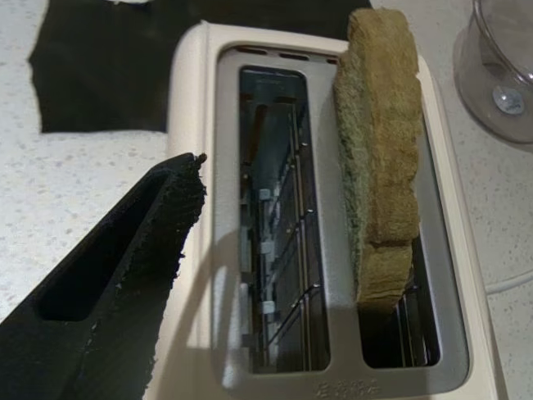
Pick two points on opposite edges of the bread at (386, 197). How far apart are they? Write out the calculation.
Actual span ≈ 10.1 cm
Endpoints: (369, 9), (396, 302)
Apparent span = √((396 − 369)² + (302 − 9)²) = 294 px
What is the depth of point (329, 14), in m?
0.497
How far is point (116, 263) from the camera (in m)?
0.090
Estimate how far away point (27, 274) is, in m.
0.316
